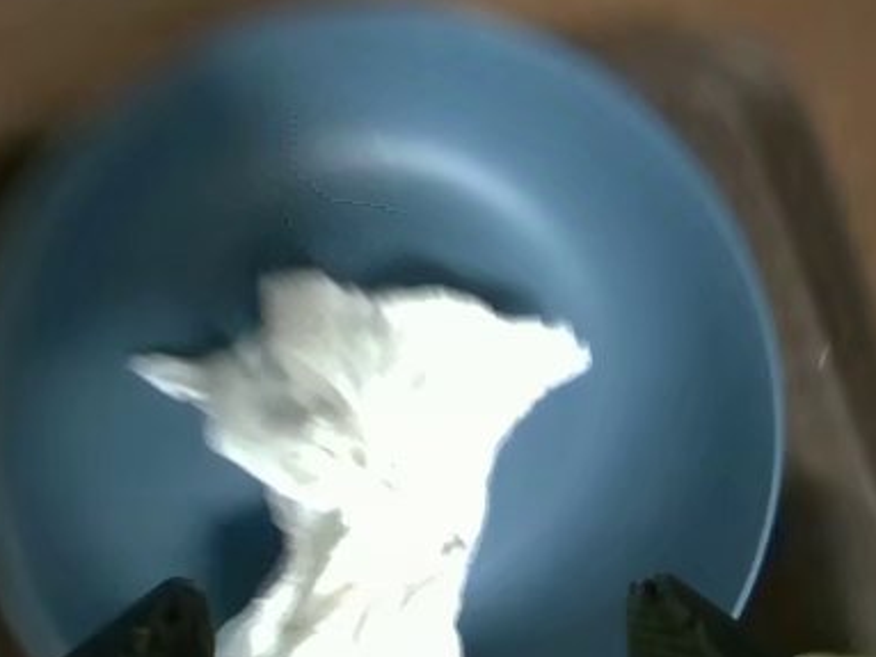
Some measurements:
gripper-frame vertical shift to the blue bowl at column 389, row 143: 1.2 inches up.
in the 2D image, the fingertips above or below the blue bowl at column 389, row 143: Below.
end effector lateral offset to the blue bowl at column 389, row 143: 0.3 inches to the left.
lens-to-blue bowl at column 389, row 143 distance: 8.6 inches.
